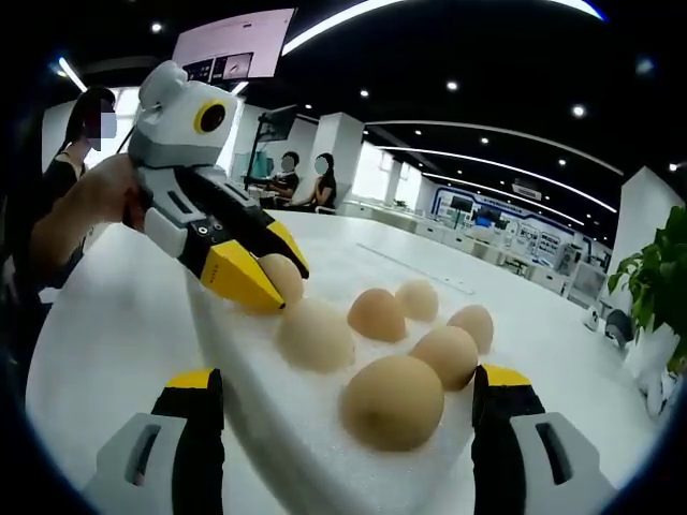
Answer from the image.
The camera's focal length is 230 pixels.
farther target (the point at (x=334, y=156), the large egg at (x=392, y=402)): The point at (x=334, y=156).
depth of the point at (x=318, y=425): 0.07 m.
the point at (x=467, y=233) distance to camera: 2.44 m.
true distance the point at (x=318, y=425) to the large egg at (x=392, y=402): 0.03 m.
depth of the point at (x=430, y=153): 5.13 m.
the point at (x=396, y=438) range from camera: 0.06 m.
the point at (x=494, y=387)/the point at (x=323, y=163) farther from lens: The point at (x=323, y=163).
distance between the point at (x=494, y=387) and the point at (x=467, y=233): 2.79 m.
